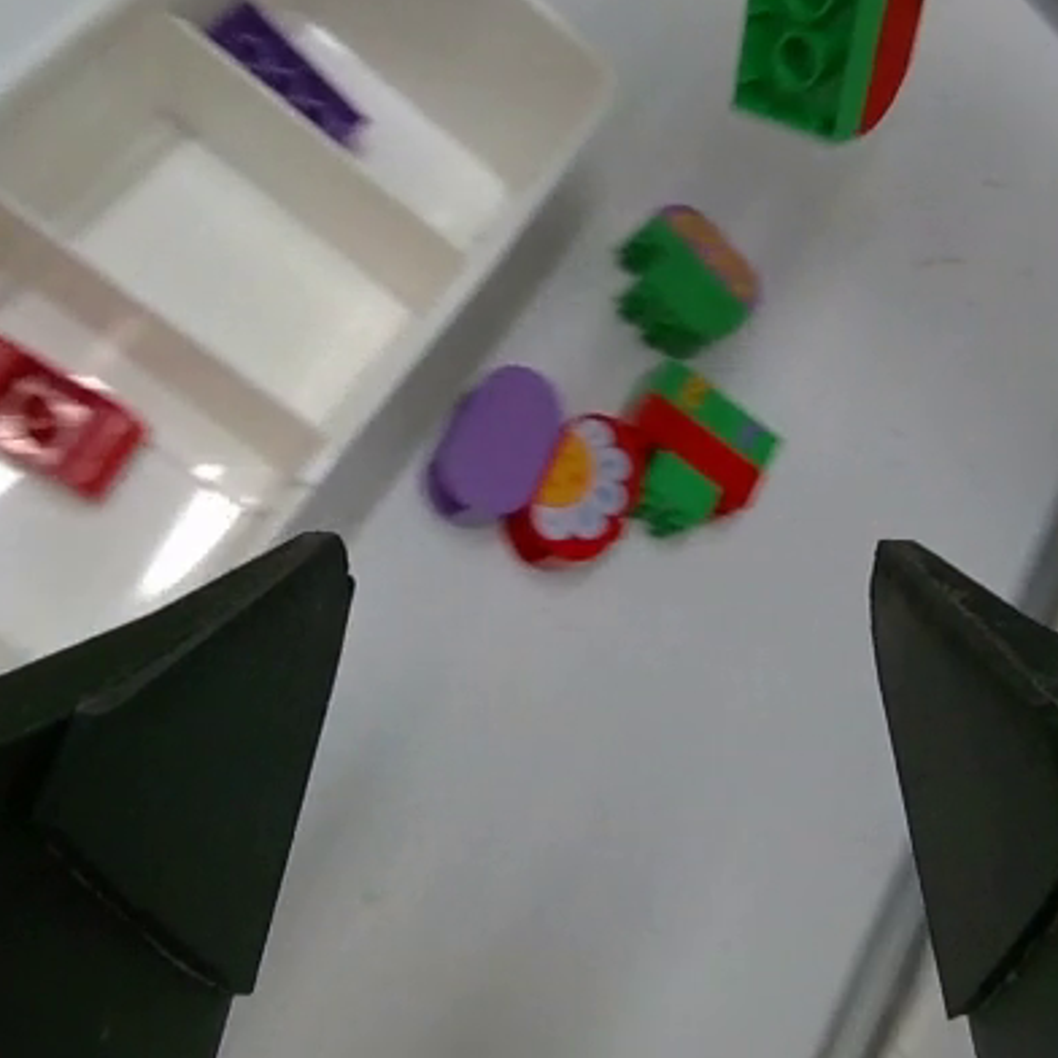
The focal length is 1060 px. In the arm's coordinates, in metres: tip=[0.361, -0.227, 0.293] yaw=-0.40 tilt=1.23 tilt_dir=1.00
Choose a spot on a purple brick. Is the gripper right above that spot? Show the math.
Purple brick: at (244, 33)
Spot straight below the gripper: (305, 692)
Gap right in the image: about -0.053 m
Gap up in the image: about 0.244 m
Image right, in the arm's axes = (cos(yaw), sin(yaw)) = (cos(-0.40), sin(-0.40)) = (0.921, -0.389)
Image up, in the arm's axes = (-sin(yaw), cos(yaw)) = (0.389, 0.921)
Move = gap right * image right + gap up * image up = -0.053 * (0.921, -0.389) + 0.244 * (0.389, 0.921) = (0.046, 0.245) m
Goal = tip + move = (0.361, -0.227) + (0.046, 0.245) = (0.407, 0.018) m
Length of the move = sqrt(0.046^2 + 0.245^2) = 0.249 m
Lined up (within 0.02 m)? 0.249 >= 0.02, so no
